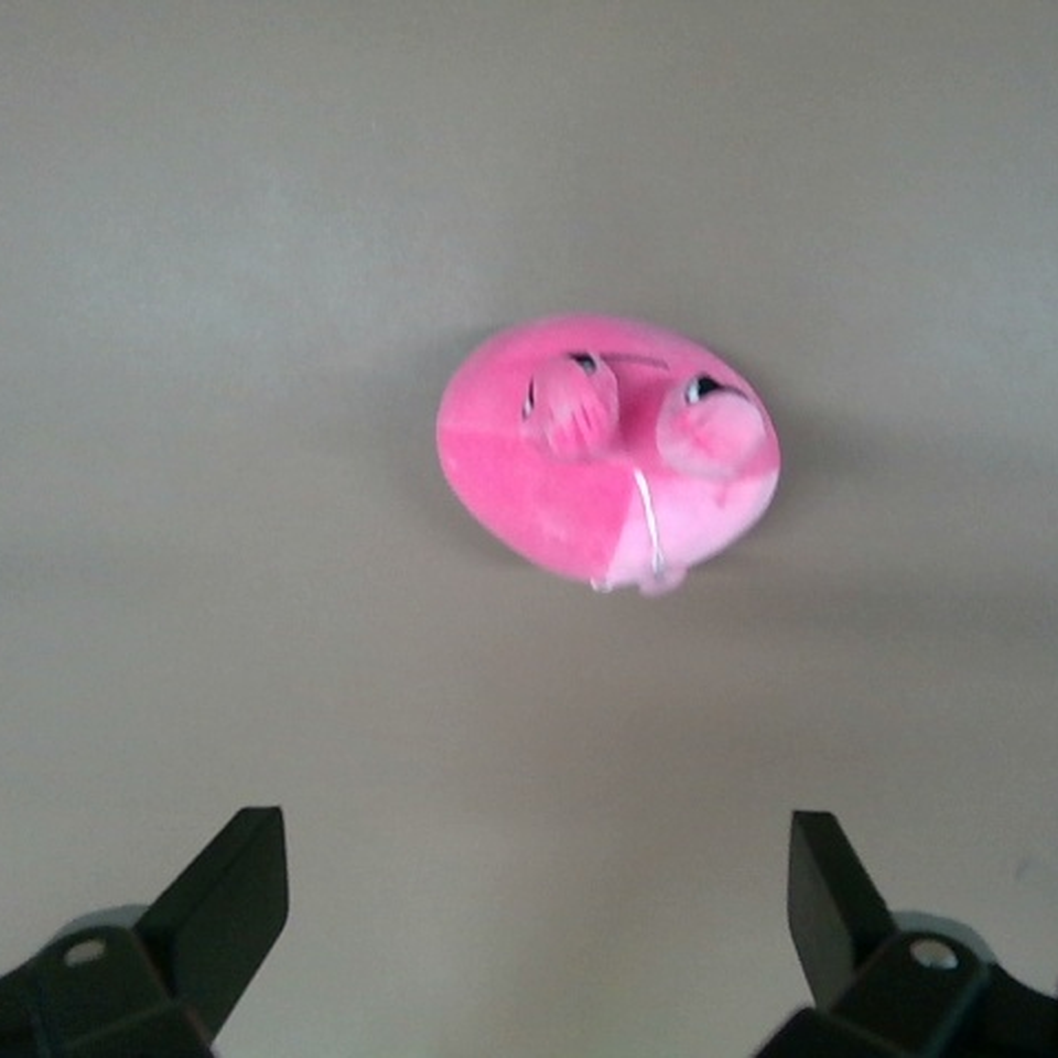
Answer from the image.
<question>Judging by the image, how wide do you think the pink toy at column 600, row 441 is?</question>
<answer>Around 17.8 centimetres</answer>
